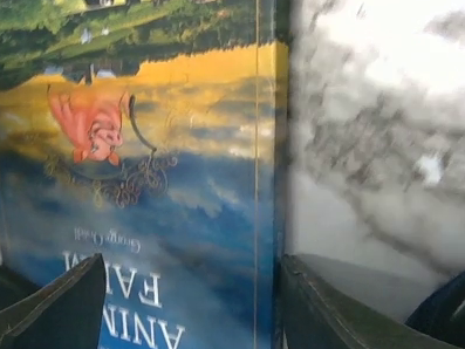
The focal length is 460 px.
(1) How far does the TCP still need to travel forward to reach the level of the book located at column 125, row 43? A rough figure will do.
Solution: 59 millimeters in the pointing direction.
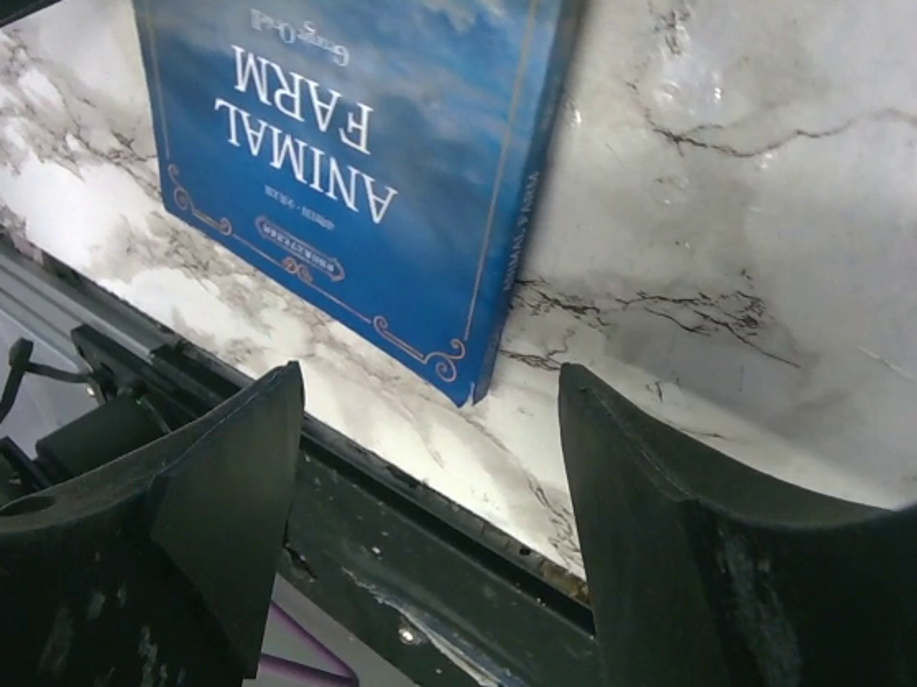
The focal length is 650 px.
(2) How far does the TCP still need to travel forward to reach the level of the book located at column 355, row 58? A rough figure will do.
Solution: 64 millimeters in the pointing direction.
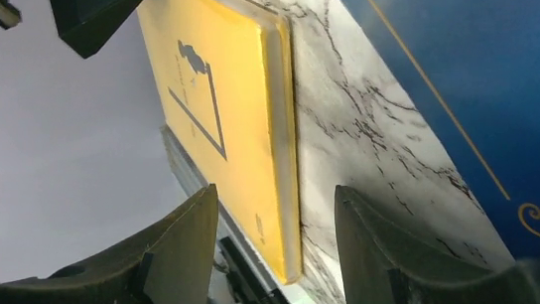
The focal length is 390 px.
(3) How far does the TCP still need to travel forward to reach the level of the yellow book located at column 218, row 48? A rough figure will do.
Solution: 65 millimeters in the pointing direction.
